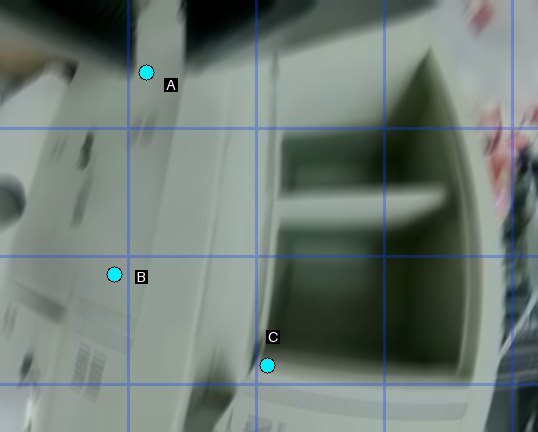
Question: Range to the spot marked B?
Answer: 35.8 cm.

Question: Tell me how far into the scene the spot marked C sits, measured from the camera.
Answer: 29.3 cm.

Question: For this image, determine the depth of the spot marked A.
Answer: 48.3 cm.

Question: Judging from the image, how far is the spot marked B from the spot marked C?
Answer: 26.6 cm.

